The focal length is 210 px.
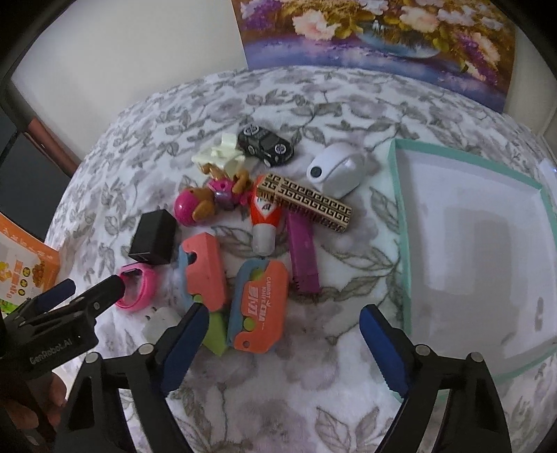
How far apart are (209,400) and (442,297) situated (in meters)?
0.219

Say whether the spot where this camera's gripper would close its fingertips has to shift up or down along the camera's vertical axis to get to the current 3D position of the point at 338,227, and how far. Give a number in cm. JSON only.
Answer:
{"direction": "up", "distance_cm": 5.1}

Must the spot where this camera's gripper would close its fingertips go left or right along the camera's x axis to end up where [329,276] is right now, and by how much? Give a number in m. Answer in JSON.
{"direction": "right", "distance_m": 0.037}

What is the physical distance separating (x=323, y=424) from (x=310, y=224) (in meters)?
0.170

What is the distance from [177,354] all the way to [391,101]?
0.373 m

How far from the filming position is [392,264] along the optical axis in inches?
6.40

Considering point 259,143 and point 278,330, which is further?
point 259,143

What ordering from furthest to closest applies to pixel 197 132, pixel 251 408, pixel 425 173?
1. pixel 197 132
2. pixel 425 173
3. pixel 251 408

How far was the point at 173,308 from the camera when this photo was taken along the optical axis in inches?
7.10

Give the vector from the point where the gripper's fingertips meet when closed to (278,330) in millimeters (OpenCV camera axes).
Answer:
(-4, 24, 15)

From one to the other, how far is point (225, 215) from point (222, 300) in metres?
0.088

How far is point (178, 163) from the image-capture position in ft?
0.833

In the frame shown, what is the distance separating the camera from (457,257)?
0.148 meters

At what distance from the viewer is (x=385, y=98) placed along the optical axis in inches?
9.56

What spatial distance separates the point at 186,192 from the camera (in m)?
0.179

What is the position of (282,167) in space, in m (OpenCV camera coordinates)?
(0.000, -0.084, 0.218)

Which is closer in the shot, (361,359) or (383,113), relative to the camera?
(361,359)

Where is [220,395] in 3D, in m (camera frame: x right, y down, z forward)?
(-0.052, 0.127, 0.144)

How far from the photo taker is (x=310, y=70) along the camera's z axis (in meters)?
0.305

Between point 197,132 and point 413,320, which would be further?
point 197,132

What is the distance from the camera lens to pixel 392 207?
181 mm

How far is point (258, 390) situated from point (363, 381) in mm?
82

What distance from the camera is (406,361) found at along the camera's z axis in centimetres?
6.4

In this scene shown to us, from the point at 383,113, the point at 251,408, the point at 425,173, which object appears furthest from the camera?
the point at 383,113

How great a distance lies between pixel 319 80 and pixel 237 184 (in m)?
0.267

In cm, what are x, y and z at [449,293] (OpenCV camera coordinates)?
(14.4, 4.1, 14.0)

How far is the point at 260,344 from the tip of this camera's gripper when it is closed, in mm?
37
